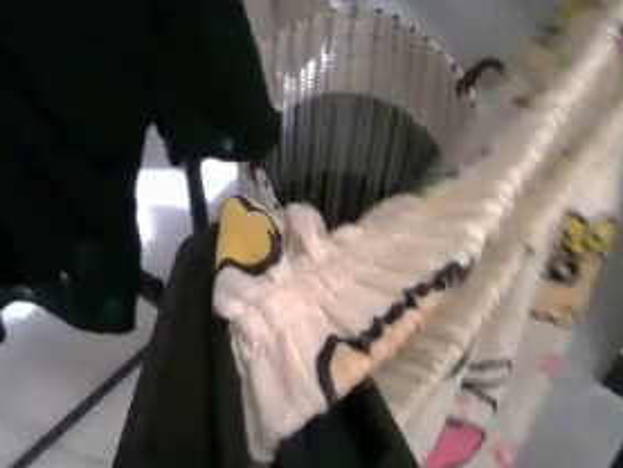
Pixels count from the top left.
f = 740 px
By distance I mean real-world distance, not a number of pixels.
How far are the spot at column 408, row 129 and the spot at column 68, row 93 from each other?
Answer: about 66.3 cm
Estimate the distance between the camera and the spot at column 439, row 55.
Answer: about 104.5 cm
In this image, which is closer: the spot at column 68, row 93 or the spot at column 25, row 374?
Answer: the spot at column 68, row 93
I need to know which is nearer the camera, the spot at column 315, row 73 or the spot at column 102, row 203.
Answer: the spot at column 102, row 203
Give me the depth of the spot at column 408, row 129.
Answer: about 117.9 cm
Work out how far the spot at column 138, row 271 is from the camera's viewpoint.
Answer: about 83.5 cm
